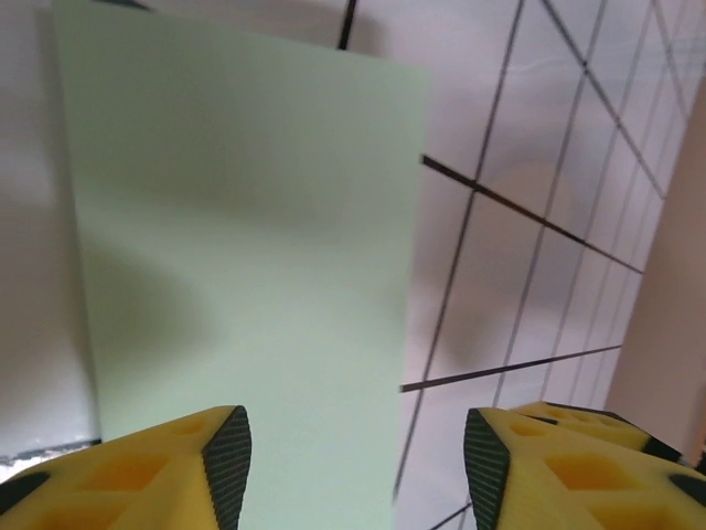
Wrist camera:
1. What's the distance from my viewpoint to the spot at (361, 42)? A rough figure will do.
About 5 in from the camera.
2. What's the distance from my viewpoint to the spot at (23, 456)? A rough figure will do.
About 4 in from the camera.
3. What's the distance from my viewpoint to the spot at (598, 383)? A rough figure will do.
About 21 in from the camera.
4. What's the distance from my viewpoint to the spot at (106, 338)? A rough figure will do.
About 4 in from the camera.
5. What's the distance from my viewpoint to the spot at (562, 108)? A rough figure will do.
About 10 in from the camera.
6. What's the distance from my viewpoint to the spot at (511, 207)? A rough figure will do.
About 10 in from the camera.
